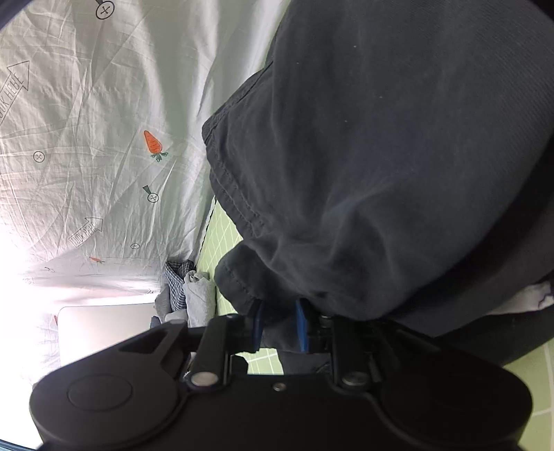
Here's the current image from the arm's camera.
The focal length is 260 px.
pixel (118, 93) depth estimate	28.6 cm.
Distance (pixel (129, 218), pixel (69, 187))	17.3 cm.
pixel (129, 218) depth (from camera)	53.1 cm.
